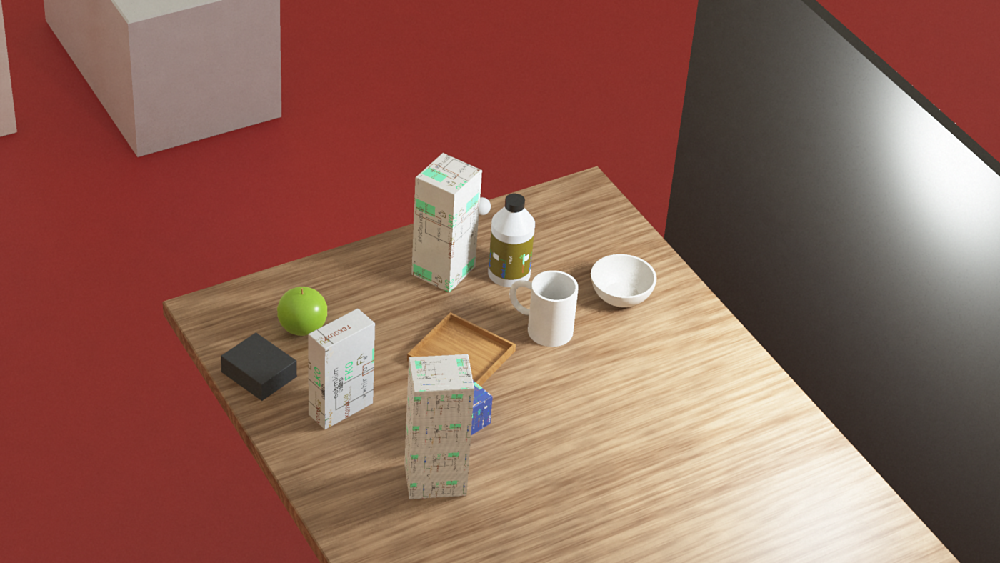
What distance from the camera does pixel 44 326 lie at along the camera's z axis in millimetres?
4354

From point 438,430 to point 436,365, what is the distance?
8.8 cm

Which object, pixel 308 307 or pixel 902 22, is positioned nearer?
pixel 308 307

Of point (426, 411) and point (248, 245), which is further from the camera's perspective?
point (248, 245)

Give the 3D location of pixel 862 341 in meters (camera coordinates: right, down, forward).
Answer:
(0.554, 0.092, 3.193)

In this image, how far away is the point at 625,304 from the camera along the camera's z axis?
123.77 inches

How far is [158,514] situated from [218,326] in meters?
0.999

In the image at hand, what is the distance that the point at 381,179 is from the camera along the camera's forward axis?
4781 millimetres

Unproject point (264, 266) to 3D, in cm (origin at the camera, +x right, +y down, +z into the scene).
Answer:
(-51.1, -3.2, 453.4)

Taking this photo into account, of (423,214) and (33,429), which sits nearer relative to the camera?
(423,214)

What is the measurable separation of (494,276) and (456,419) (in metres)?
0.471

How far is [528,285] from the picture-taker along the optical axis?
3.084 m

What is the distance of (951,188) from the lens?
113.57 inches

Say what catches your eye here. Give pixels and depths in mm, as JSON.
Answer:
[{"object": "bowl", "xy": [623, 279], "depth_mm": 3213}]

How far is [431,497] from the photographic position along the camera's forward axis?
2861 millimetres

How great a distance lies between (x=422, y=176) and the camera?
3.079 metres

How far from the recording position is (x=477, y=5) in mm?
5330

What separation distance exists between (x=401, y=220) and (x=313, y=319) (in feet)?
5.380
